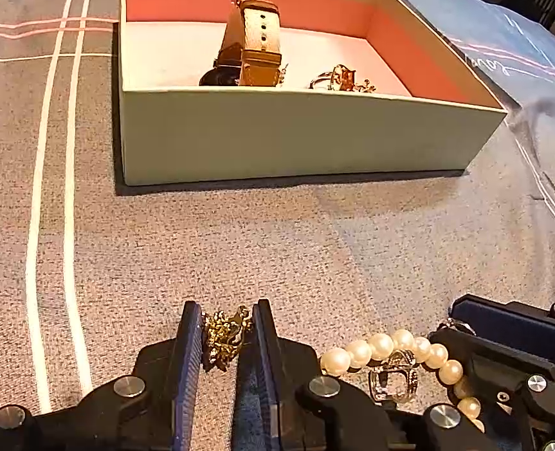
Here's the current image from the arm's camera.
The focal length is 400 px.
In terms of distance from the camera, does the spot at pixel <64, 218> exceed the spot at pixel <90, 363>? True or false?

true

Give an estimate of the distance between the spot at pixel <117, 428> and the spot at pixel <64, 218>. I need it in cm. Leave out the unit.

9.1

How far is the spot at pixel <522, 65> from where the picture was taken (cm)? Leave out the unit.

38.1

Range to the spot at pixel <117, 428> (cm)? Leave out the unit.

6.6

How far off is the spot at pixel <346, 107> from whoever took this picture (cm)? Leave out the unit.

15.0

Say whether the spot at pixel <406, 327> sits closer to the lens than the spot at pixel <44, 13> does. True or false?

true

Work out how far the spot at pixel <44, 13> is from the spot at pixel <406, 327>. I need it in cm. Leave out the unit.

28.2

